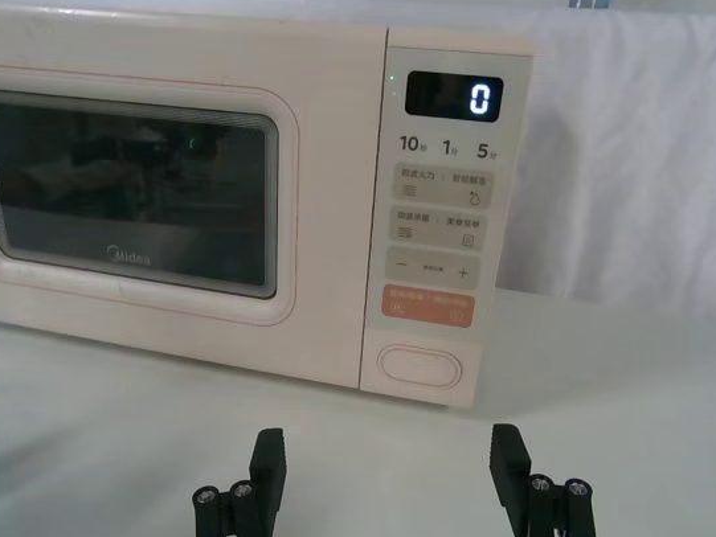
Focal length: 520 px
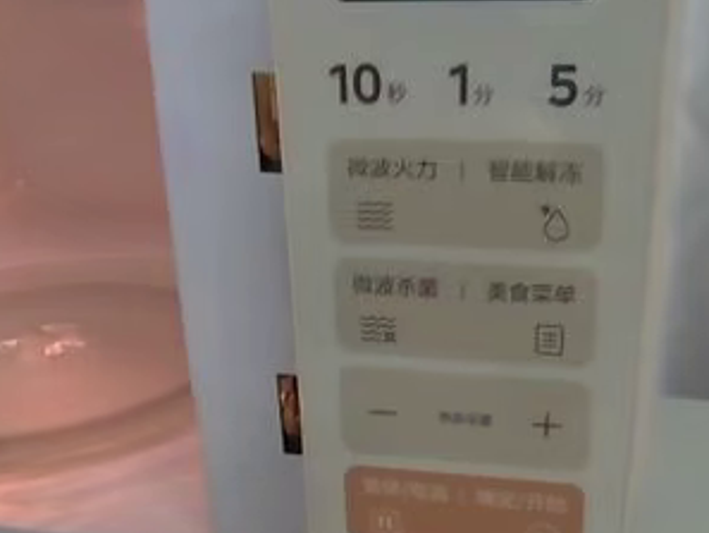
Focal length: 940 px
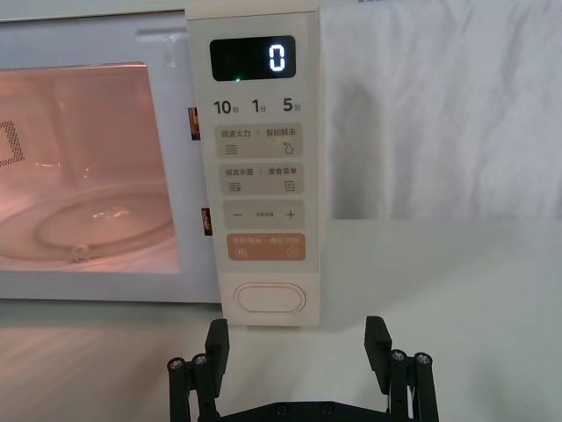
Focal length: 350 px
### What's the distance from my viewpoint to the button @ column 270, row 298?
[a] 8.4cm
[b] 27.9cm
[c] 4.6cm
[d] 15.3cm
b

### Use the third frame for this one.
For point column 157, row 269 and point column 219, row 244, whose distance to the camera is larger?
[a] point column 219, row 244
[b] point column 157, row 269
b

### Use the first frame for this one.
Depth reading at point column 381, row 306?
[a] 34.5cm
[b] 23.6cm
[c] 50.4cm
a

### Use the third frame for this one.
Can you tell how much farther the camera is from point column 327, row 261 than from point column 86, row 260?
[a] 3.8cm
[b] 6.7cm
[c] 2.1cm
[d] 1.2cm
b

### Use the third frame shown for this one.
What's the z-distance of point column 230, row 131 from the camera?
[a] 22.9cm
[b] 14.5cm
a

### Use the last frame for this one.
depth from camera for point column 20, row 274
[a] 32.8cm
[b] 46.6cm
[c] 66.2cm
a

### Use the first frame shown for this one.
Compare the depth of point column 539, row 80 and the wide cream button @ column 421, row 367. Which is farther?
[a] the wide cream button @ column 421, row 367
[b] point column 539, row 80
b

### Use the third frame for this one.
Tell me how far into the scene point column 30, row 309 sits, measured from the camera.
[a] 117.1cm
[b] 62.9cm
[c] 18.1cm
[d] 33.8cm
d

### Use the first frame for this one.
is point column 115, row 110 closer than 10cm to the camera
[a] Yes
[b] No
b

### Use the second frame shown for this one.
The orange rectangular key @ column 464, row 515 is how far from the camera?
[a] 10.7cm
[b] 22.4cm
b

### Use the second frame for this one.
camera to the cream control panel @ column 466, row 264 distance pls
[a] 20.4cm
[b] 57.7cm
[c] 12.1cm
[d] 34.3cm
a

